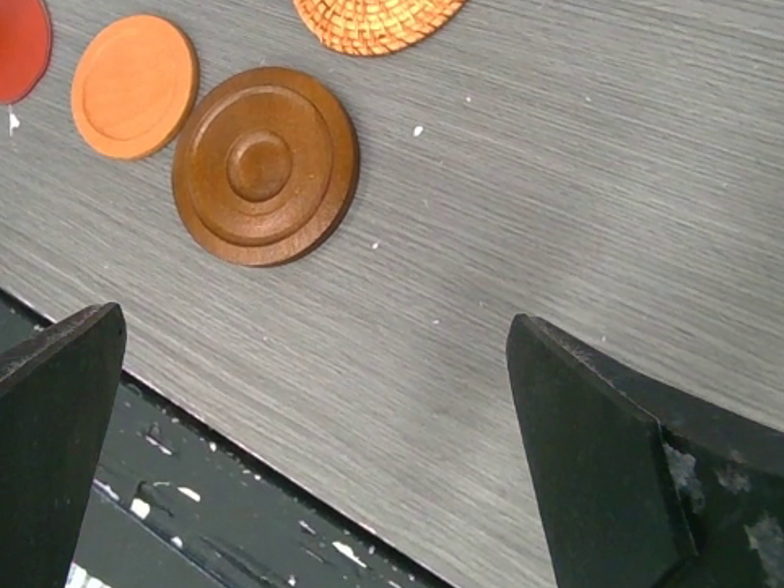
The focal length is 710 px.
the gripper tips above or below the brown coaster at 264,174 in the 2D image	below
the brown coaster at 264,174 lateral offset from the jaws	left by 0.030 m
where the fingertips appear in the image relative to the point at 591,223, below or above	below
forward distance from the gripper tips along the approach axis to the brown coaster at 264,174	0.192 m
